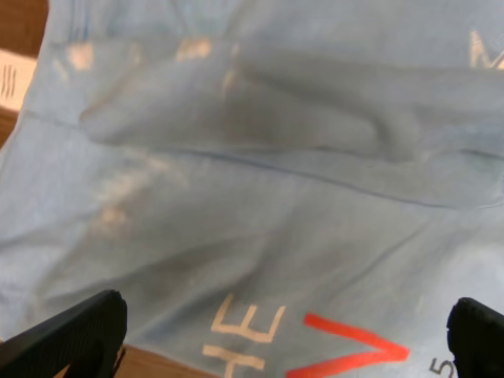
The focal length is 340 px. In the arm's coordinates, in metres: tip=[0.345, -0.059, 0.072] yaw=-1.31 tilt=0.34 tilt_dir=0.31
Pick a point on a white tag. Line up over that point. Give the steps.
White tag: at (9, 67)
Spot straight below the gripper: (291, 239)
Gap right in the image ≈ -0.138 m
Gap up in the image ≈ 0.082 m
Image right, in the arm's axes = (cos(yaw), sin(yaw)) = (cos(-1.31), sin(-1.31)) = (0.258, -0.966)
Image up, in the arm's axes = (-sin(yaw), cos(yaw)) = (0.966, 0.258)
Move = gap right × image right + gap up × image up = -0.138 × (0.258, -0.966) + 0.082 × (0.966, 0.258) = (0.044, 0.154) m
Goal = tip + move = (0.345, -0.059) + (0.044, 0.154) = (0.389, 0.095) m
Distance to move = √(0.044² + 0.154²) = 0.160 m
Lined up to begin with (within 0.02 m)? 0.160 ≥ 0.02, so no
